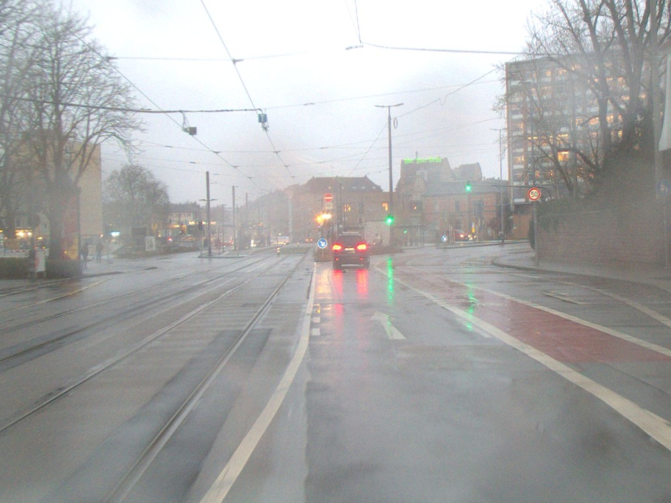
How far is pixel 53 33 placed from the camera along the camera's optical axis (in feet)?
98.8

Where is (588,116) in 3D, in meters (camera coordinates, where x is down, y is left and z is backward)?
(-6.78, -13.32, -43.58)

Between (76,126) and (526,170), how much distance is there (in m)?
21.8

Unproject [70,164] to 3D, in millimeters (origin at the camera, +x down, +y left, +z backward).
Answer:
(-4048, 12940, -42770)

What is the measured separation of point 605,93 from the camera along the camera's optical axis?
43485 millimetres

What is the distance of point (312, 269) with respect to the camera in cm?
5532

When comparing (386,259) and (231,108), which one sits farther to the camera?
(386,259)

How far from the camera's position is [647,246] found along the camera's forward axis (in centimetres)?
3162

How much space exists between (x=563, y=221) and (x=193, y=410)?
38.6 metres

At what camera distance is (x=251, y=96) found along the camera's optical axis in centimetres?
3168

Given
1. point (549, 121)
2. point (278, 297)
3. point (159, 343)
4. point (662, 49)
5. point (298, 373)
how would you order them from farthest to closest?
1. point (278, 297)
2. point (549, 121)
3. point (662, 49)
4. point (159, 343)
5. point (298, 373)

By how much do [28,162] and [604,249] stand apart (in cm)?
2829

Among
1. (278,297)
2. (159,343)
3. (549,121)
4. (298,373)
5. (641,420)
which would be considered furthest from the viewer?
(278,297)

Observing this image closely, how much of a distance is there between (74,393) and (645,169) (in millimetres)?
34399

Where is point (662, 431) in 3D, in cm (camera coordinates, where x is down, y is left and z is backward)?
(138, -262, -662)

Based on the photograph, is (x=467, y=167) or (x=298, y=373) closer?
(x=298, y=373)

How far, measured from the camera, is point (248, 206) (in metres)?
32.0

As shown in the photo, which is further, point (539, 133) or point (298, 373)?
point (539, 133)

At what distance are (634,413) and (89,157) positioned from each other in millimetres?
40400

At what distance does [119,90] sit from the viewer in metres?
42.2

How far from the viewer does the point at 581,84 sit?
42144 millimetres

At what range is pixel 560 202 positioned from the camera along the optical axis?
4964 cm

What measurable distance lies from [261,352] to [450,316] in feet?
17.3
